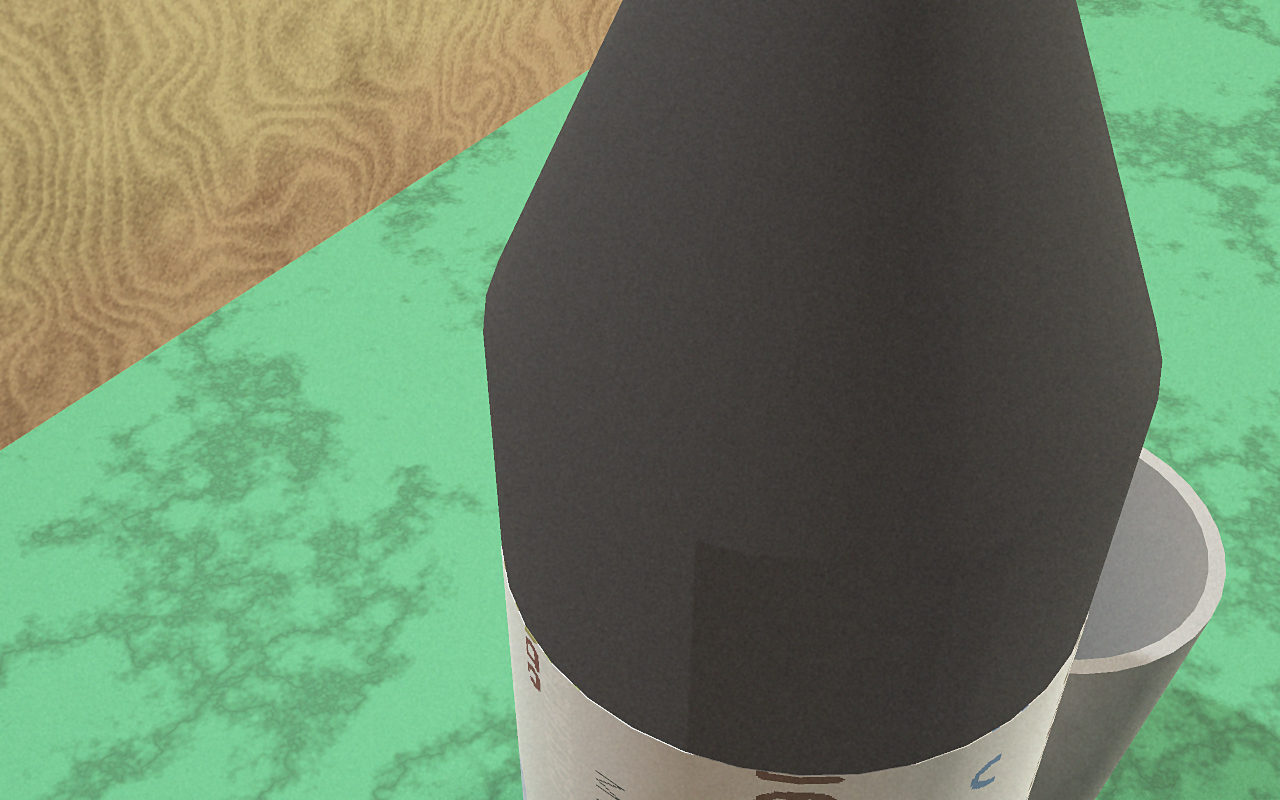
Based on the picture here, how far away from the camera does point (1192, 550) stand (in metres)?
0.277

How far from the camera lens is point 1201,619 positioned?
0.848ft

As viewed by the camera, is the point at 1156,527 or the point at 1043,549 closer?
the point at 1043,549

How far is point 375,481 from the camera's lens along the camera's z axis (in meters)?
0.407

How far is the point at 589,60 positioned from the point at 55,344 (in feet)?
0.872

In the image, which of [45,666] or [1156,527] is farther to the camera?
[45,666]

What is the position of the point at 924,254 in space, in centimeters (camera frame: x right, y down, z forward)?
(2.5, -1.3, 13.1)

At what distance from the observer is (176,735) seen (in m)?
0.345

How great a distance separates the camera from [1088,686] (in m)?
0.253

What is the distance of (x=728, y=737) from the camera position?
0.162 m

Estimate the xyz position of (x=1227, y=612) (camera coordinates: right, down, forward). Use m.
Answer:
(0.149, 0.054, 0.374)

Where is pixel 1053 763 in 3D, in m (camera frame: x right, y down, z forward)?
(0.077, 0.068, 0.274)

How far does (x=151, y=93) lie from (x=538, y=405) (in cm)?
34.1

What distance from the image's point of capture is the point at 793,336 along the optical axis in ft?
0.438

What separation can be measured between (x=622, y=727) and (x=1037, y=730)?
52 millimetres

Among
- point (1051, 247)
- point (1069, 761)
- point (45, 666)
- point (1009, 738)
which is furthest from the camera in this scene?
point (45, 666)

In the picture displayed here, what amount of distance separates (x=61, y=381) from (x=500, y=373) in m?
0.352

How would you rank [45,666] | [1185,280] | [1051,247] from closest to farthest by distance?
[1051,247] < [45,666] < [1185,280]

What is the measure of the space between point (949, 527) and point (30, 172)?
0.360 metres

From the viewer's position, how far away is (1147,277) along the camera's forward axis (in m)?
0.476

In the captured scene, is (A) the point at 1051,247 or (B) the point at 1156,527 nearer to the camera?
(A) the point at 1051,247

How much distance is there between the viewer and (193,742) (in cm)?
34.4

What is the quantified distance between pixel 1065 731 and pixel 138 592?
23.3cm
